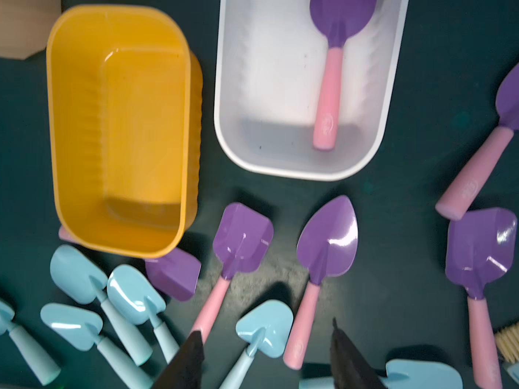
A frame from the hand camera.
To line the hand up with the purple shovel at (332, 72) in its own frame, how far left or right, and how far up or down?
Right by 7.3 centimeters, up by 9.1 centimeters.

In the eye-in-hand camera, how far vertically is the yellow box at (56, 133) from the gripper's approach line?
Up by 3.5 centimeters.

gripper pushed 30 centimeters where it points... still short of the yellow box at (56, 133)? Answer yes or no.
No.

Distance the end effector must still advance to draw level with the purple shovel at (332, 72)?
23.4 centimeters.

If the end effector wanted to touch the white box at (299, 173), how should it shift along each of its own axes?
Right by 3.6 centimeters, up by 0.7 centimeters, forward by 17.4 centimeters.

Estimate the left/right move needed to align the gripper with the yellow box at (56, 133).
Left by 23.3 centimeters.

